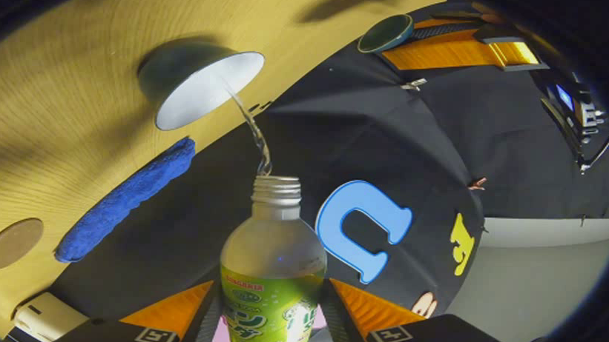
how far between point 416,117 and point 297,337
Give it in millimeters. Digits only.
Answer:
665
how far between point 107,308 and point 362,126
Give it in millimeters. Digits only.
Answer:
868
how far between point 359,129 and point 408,338
Give it in millimeters. Digits only.
Answer:
634
Give the depth of point 408,338 relative to the camera. Give it in millimeters. Digits only.
Answer:
60
Do you think point 297,337 or point 362,126 is closer to the camera?
Answer:
point 297,337
Tell me the distance between the camera and point 359,129. Give it in millimeters. Digits only.
Answer:
649
How far back from the lens is point 310,114? Give it in millimeters. Digits only.
Answer:
668
does point 107,308 sit further than 200 millimeters away from the lens
Answer:
Yes
